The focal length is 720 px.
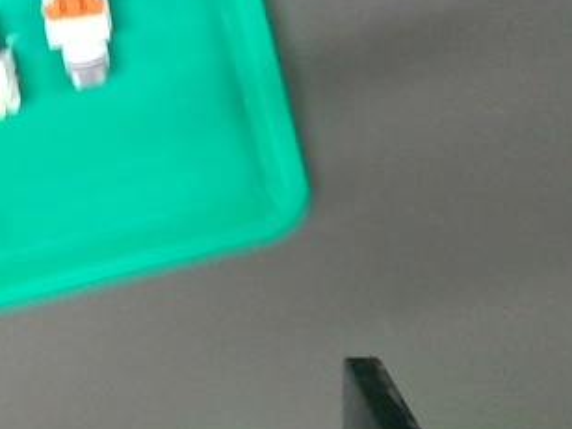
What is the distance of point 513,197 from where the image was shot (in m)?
0.541

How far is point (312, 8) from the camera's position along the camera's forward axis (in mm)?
443

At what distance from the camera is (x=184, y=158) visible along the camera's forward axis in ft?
1.590

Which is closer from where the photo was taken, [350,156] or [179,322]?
[350,156]

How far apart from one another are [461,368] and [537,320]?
7.1 cm

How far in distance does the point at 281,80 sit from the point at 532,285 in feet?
0.902

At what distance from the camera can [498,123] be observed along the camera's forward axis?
0.507m

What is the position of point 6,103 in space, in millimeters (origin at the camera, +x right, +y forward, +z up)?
(-170, 416, 67)

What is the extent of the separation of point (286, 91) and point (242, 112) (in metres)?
0.032

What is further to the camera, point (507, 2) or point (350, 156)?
point (350, 156)

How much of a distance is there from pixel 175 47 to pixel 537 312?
0.356 m

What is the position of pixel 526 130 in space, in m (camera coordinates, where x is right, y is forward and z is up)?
(0.162, 0.513, 0.058)

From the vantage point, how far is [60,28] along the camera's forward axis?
15.61 inches

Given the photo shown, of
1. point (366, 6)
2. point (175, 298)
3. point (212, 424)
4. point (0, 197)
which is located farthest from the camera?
point (212, 424)

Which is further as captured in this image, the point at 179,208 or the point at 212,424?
the point at 212,424

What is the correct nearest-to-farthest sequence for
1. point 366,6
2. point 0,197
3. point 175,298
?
point 366,6 → point 0,197 → point 175,298

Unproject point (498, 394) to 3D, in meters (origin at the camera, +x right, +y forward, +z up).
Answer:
(0.173, 0.645, -0.147)

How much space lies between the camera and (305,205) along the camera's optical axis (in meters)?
0.518

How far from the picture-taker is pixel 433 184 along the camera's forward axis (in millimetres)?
526

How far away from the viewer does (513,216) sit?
0.550 metres

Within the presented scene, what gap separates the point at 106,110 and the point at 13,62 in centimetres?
6.7

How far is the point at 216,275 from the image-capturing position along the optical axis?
540 millimetres
